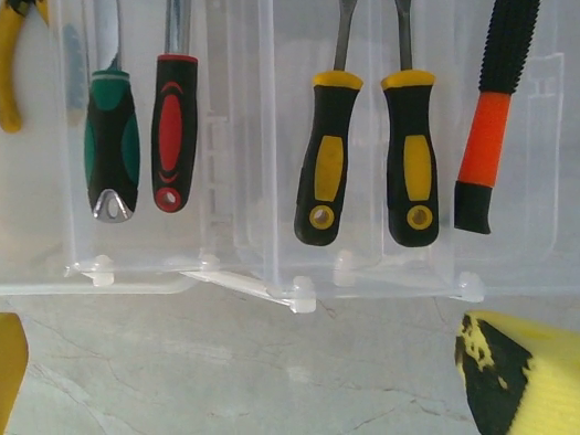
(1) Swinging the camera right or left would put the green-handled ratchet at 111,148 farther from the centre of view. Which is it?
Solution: right
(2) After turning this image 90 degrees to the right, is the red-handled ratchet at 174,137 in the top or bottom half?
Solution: top
